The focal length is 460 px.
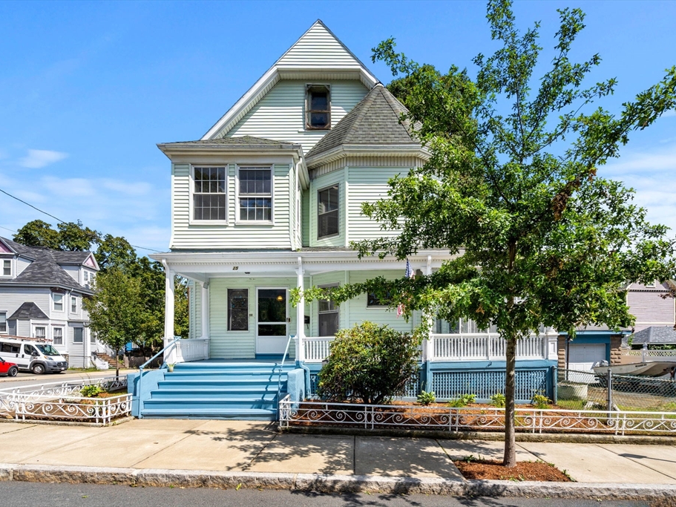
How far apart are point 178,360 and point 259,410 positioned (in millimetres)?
3271

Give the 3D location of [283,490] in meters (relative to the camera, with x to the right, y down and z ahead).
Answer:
(-0.76, 3.28, 6.38)

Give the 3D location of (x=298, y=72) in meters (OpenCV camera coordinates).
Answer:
(-1.43, -6.57, 16.73)

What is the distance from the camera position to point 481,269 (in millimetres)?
7737

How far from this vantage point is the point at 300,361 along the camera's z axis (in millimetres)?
12026

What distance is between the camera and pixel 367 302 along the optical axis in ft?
45.9

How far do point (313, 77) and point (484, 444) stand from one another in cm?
1360

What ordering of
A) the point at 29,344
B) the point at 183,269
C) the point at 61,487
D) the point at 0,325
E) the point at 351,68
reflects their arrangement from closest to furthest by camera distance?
the point at 61,487 → the point at 183,269 → the point at 351,68 → the point at 29,344 → the point at 0,325

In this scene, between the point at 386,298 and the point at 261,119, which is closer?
the point at 386,298

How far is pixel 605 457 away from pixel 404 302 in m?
4.67

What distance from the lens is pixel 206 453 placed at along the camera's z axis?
24.9 feet

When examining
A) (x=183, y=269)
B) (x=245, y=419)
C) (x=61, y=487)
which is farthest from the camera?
(x=183, y=269)

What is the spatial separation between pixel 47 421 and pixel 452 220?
9.35 meters

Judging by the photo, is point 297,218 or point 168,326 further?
point 297,218

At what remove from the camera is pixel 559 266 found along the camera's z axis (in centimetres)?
633

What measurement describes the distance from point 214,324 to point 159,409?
4431mm

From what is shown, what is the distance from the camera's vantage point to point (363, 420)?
9564mm

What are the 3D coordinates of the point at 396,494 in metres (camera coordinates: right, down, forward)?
(0.81, 3.33, 6.40)

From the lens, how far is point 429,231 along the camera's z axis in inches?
301

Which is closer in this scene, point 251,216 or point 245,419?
point 245,419

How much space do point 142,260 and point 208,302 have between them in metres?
32.2

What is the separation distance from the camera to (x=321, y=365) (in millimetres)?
12065

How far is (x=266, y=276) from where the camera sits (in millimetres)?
14568
